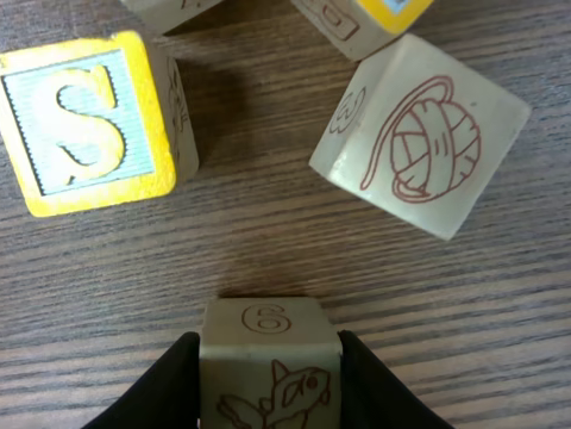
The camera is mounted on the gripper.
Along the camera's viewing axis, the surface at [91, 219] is 103 millimeters out.
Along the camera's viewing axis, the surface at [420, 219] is 77 millimeters out.
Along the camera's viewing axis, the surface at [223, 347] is 81 millimeters out.
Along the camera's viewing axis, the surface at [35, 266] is 105 millimeters out.
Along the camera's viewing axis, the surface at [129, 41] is 66 millimeters out.
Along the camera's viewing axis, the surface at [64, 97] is 67 millimeters out.
